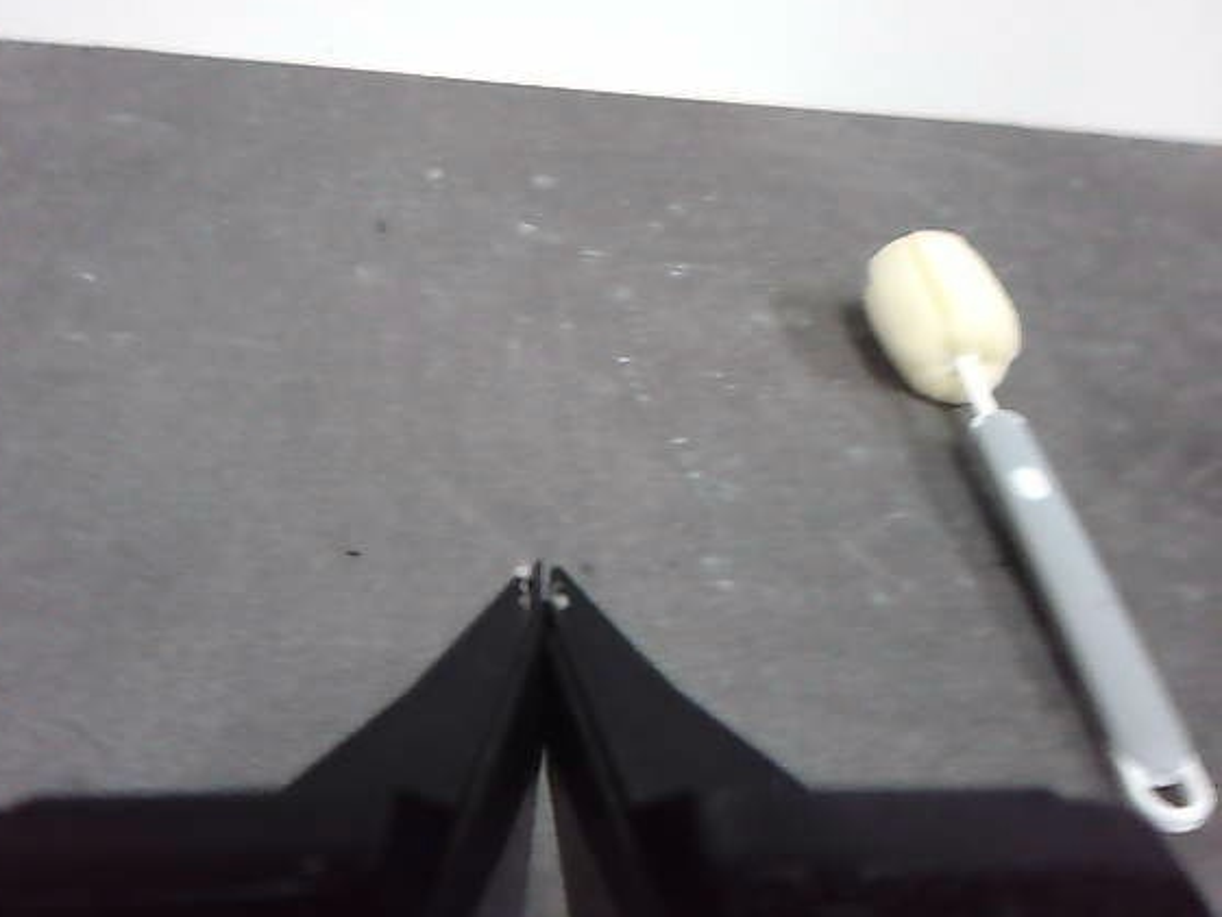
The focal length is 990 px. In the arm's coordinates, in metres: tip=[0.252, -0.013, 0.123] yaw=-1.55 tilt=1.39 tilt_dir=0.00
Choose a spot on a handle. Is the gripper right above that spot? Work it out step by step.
Handle: at (1166, 783)
Going straight down, the gripper lands: below the picture
Gap right in the picture ≈ 0.180 m
Gap up in the picture ≈ 0.074 m
Picture right, in the arm's axes = (cos(yaw), sin(yaw)) = (cos(-1.55), sin(-1.55)) = (0.021, -1.000)
Picture up, in the arm's axes = (-sin(yaw), cos(yaw)) = (1.000, 0.021)
Move = gap right × picture right + gap up × picture up = 0.180 × (0.021, -1.000) + 0.074 × (1.000, 0.021) = (0.078, -0.178) m
Target = tip + move = (0.252, -0.013) + (0.078, -0.178) = (0.330, -0.191) m
Length of the move = √(0.078² + (-0.178)²) = 0.194 m
Lined up (within 0.02 m)? 0.194 ≥ 0.02, so no
